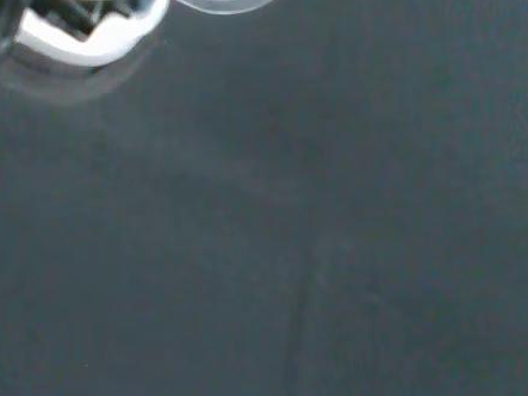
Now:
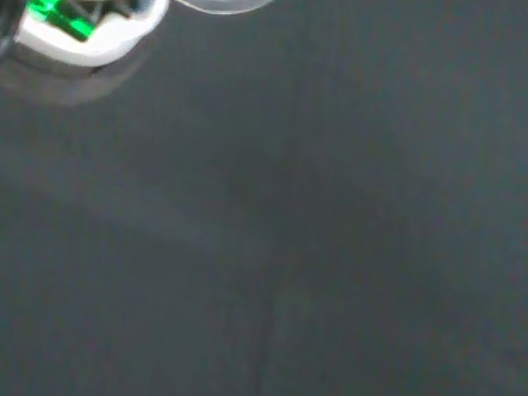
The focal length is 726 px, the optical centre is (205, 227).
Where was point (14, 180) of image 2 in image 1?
[30, 101]
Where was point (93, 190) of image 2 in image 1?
[115, 112]
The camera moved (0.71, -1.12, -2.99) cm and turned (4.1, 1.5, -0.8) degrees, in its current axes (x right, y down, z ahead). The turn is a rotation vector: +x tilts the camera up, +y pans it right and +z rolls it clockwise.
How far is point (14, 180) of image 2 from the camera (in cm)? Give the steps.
Match in image 1: (30, 101)
Lens distortion: small
Corrected for the turn = (30, 101) rotated by (-4.1, -1.5, 0.8) degrees = (13, 151)
Disparity in y = 151 - 180 = -29 px
Pixels from centre = 151 - 227 = -76 px
Depth = (focal length * move down - pixels from centre * move ahead) / disparity = (726 * (-1.12) - (-76) * (-2.99)) / (-29) = (-813.12 - 227.24) / (-29) = -1040.36 / (-29) = 35.9 cm
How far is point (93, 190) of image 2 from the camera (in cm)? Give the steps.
Match in image 1: (115, 112)
Lens distortion: small
Corrected for the turn = (115, 112) rotated by (-4.1, -1.5, 0.8) degrees = (98, 163)
Disparity in y = 163 - 190 = -27 px
Pixels from centre = 163 - 227 = -64 px
Depth = (focal length * move down - pixels from centre * move ahead) / disparity = (726 * (-1.12) - (-64) * (-2.99)) / (-27) = (-813.12 - 191.36) / (-27) = -1004.48 / (-27) = 37.2 cm
